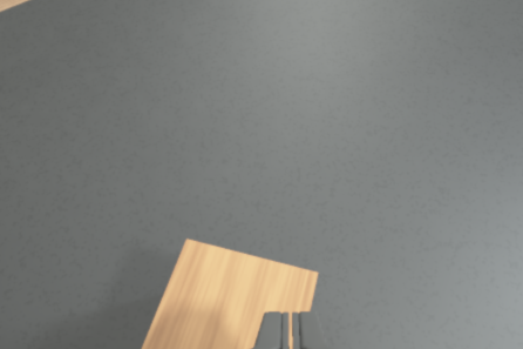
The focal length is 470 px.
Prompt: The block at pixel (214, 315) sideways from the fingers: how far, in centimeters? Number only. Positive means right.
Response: -3.0

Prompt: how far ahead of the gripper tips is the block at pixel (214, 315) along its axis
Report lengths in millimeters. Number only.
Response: 44

